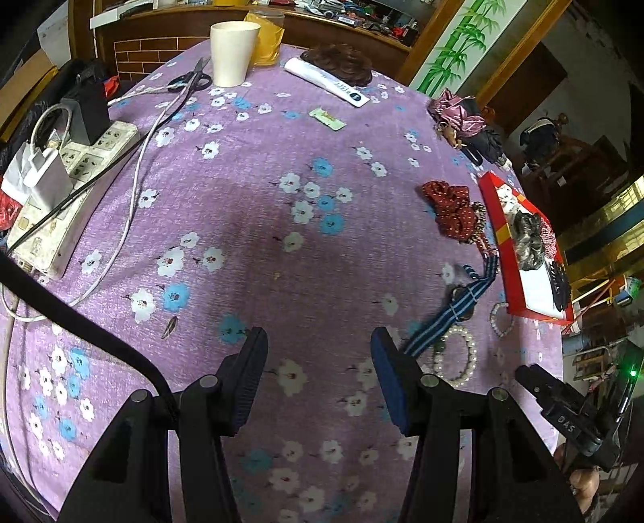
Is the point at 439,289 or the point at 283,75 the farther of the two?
the point at 283,75

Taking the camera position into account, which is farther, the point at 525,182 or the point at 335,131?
the point at 525,182

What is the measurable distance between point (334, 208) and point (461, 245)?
7.25 inches

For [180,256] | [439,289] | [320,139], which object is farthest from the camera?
[320,139]

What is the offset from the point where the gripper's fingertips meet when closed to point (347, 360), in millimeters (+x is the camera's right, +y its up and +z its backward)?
(23, -41, -65)

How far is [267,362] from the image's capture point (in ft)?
0.582

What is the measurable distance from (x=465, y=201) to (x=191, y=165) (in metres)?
0.336

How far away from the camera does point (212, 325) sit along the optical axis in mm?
175

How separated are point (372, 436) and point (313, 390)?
69mm

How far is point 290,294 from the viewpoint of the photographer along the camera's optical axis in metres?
0.203

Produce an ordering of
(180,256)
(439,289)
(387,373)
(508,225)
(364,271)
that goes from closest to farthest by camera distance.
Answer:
(387,373)
(180,256)
(364,271)
(439,289)
(508,225)

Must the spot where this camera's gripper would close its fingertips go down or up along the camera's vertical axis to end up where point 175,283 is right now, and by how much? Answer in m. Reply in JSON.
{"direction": "up", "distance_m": 0.024}

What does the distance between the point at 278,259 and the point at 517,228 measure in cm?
35.8

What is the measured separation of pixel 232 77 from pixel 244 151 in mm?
174

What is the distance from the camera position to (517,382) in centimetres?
24.2

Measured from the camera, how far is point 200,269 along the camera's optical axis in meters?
0.187

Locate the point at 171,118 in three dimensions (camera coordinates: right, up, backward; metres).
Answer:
(-0.195, 0.198, -0.235)

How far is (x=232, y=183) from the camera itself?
0.226m

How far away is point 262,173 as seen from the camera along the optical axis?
24.1cm

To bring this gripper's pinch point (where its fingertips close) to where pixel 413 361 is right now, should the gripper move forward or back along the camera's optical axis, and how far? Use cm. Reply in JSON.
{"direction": "back", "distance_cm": 4.1}

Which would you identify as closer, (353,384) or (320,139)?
(353,384)

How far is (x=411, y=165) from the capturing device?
328mm

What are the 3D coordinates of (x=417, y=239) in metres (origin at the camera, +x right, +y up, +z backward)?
(0.112, 0.034, -0.271)

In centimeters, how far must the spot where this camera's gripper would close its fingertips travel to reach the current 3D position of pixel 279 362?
6.9

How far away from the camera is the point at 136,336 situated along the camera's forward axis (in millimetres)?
151

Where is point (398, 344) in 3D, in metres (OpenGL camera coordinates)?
(0.072, -0.069, -0.214)
